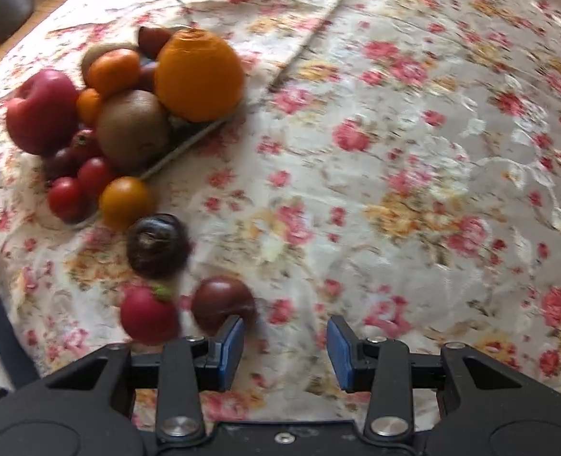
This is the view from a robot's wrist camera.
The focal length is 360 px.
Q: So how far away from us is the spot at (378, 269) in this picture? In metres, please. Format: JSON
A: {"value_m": 0.194}
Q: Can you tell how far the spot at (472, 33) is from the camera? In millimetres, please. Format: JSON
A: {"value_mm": 248}
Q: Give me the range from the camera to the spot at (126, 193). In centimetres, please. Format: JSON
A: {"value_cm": 22.5}
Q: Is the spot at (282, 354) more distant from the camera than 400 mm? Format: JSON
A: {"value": false}
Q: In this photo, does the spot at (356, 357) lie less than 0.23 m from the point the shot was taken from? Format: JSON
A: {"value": true}
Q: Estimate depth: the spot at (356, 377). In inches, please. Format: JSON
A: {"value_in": 3.6}
